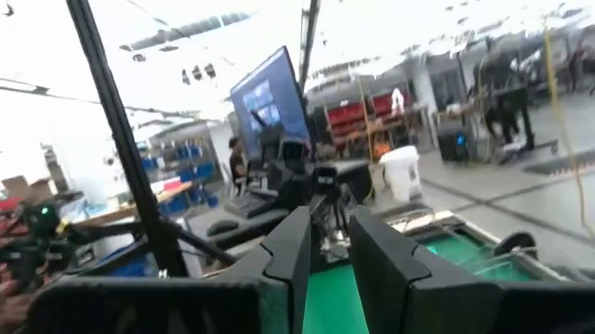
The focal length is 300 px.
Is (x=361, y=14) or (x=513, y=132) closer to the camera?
(x=513, y=132)

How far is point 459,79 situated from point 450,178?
1973 millimetres

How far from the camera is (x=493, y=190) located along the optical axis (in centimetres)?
320.9

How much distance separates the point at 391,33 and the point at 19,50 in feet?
15.932

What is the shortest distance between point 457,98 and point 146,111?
200.78 inches

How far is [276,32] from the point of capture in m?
4.706

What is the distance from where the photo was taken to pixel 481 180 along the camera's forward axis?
3.632m

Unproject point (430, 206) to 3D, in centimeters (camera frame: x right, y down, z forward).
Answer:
(141.3, 42.0, 329.2)

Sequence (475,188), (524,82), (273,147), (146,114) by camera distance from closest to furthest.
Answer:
(273,147) → (475,188) → (524,82) → (146,114)

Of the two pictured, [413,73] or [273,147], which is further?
[413,73]

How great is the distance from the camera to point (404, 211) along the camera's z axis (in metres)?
3.300

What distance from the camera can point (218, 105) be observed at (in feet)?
16.577

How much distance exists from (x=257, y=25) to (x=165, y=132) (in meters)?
2.234

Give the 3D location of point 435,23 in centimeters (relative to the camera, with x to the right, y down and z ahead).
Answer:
(219.4, -237.7, 491.0)

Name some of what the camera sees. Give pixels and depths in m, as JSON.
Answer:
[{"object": "large screen", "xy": [270, 102], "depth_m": 1.332}]

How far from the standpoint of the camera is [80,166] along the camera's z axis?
3654 millimetres

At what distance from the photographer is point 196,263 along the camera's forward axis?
0.815 meters

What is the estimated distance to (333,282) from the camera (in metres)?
0.675
